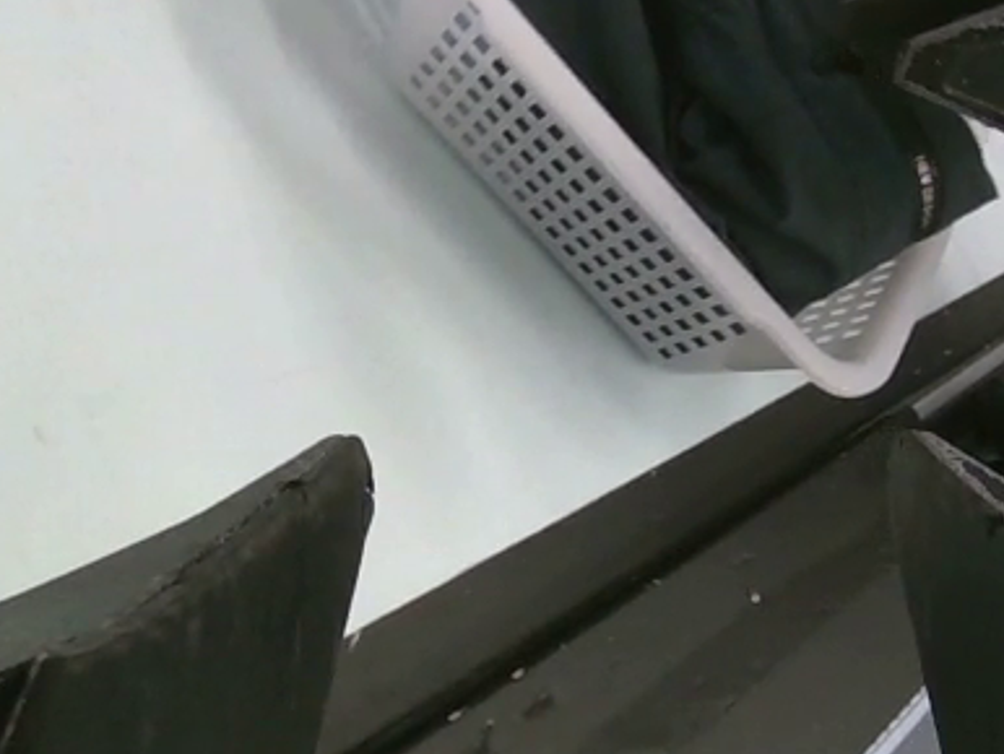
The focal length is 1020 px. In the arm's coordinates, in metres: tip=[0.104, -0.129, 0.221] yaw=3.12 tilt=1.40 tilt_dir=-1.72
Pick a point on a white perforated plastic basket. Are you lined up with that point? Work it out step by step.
White perforated plastic basket: at (529, 128)
Where the gripper would land if lowered straight down: (181, 657)
Gap right in the image ≈ 0.072 m
Gap up in the image ≈ 0.194 m
Image right, in the arm's axes = (cos(yaw), sin(yaw)) = (cos(3.12), sin(3.12)) = (-1.000, 0.022)
Image up, in the arm's axes = (-sin(yaw), cos(yaw)) = (-0.022, -1.000)
Move = gap right · image right + gap up · image up = 0.072 · (-1.000, 0.022) + 0.194 · (-0.022, -1.000) = (-0.076, -0.192) m
Goal = tip + move = (0.104, -0.129) + (-0.076, -0.192) = (0.028, -0.321) m
Distance to move = √((-0.076)² + (-0.192)²) = 0.206 m
Lined up (within 0.02 m)? 0.206 ≥ 0.02, so no
